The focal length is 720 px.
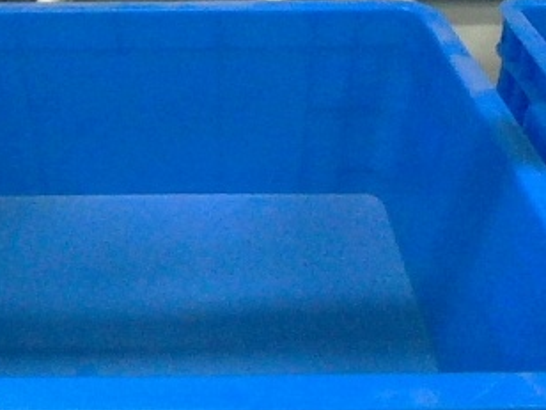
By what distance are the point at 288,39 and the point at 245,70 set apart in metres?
0.036

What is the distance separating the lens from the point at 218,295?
1.574 feet

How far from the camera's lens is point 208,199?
547mm

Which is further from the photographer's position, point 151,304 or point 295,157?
point 295,157

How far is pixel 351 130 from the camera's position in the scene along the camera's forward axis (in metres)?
0.527

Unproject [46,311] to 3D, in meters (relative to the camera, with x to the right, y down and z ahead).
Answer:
(-0.148, 0.070, 0.462)

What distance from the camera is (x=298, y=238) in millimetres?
522

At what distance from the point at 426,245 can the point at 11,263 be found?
28.1cm

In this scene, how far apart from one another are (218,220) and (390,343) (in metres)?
0.155

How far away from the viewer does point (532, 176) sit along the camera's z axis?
0.332 m

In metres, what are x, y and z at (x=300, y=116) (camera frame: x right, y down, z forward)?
(0.019, -0.063, 0.516)

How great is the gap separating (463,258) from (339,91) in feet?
0.532

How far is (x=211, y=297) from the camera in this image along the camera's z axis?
478mm

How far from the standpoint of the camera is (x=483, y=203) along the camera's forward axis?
374mm

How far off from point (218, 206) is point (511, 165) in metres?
0.253

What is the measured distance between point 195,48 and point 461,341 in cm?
25.0

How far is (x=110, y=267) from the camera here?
49.3cm

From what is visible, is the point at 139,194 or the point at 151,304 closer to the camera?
the point at 151,304

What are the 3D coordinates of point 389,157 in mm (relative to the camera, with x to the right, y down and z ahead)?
(84, -35, 533)

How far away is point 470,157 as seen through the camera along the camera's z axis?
39.2cm
